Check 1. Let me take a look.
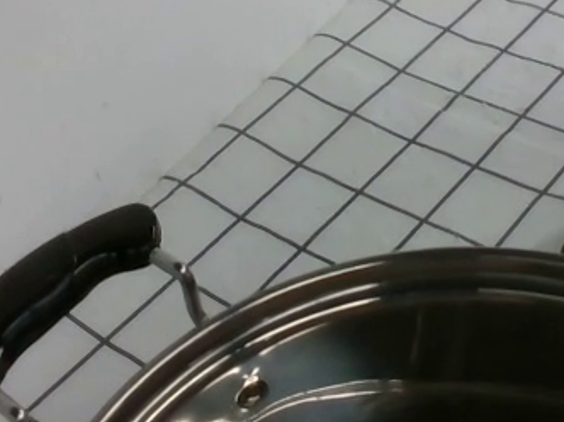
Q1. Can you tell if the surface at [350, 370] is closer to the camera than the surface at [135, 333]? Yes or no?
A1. yes

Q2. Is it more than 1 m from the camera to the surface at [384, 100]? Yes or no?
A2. no

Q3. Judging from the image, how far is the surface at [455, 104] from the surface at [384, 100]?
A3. Around 0.042 m, point to point.

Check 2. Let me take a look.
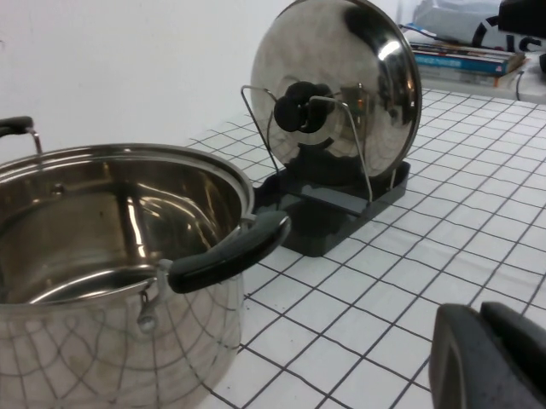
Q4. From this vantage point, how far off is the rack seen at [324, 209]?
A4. Roughly 0.574 m from the viewpoint.

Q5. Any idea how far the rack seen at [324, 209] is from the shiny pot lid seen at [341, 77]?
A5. approx 0.146 m

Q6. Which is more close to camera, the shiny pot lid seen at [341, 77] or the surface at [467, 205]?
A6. Pretty sure it's the shiny pot lid seen at [341, 77].

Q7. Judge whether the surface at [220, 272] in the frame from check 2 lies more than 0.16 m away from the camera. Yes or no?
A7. yes

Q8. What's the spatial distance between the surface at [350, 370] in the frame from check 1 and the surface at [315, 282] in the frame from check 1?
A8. Roughly 0.033 m.

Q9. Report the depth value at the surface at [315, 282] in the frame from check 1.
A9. The surface at [315, 282] in the frame from check 1 sits about 0.335 m away.

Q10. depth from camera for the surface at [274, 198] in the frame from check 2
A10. Depth: 0.608 m.

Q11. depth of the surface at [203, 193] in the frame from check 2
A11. Estimated at 0.430 m.

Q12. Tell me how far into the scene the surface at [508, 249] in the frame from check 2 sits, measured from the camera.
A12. 0.541 m or so.

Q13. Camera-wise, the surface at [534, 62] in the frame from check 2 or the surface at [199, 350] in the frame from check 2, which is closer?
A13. It's the surface at [199, 350] in the frame from check 2.

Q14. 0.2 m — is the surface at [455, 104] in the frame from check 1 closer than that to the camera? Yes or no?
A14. no

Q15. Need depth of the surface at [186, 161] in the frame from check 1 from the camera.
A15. 0.591 m or so.

